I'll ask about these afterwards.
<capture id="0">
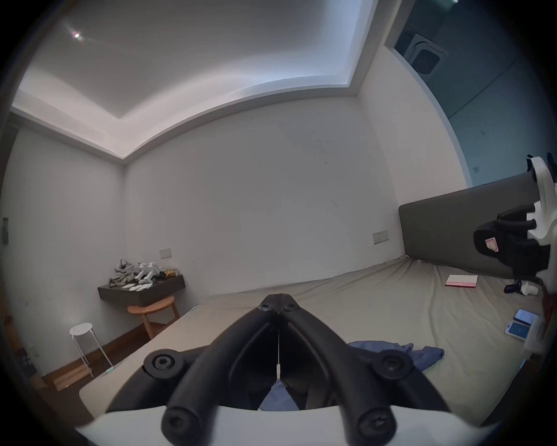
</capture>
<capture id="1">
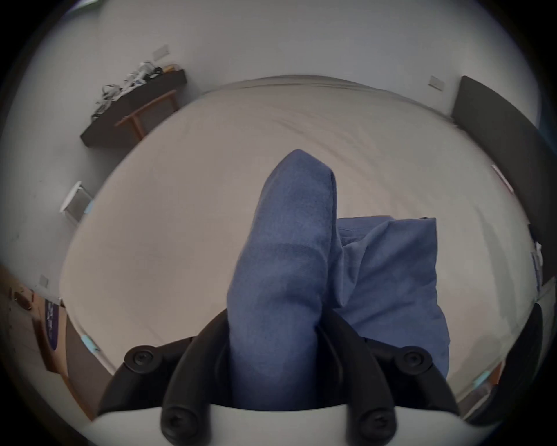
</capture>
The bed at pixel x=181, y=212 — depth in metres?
The depth is 0.22 m.

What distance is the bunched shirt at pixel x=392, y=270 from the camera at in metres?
Roughly 0.15 m from the viewpoint.

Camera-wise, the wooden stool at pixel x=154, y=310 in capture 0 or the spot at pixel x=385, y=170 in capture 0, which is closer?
That's the wooden stool at pixel x=154, y=310 in capture 0.

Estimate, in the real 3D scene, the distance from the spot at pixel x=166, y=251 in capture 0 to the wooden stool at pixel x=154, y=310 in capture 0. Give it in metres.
Looks like 0.80 m.

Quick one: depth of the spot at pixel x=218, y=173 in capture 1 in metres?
Close to 0.26 m.

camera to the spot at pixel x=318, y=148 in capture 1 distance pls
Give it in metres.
Depth: 0.28 m.

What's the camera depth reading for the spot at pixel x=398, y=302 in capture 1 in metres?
Depth: 0.13 m.

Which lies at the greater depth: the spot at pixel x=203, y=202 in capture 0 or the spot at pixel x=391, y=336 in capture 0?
Farther: the spot at pixel x=203, y=202 in capture 0

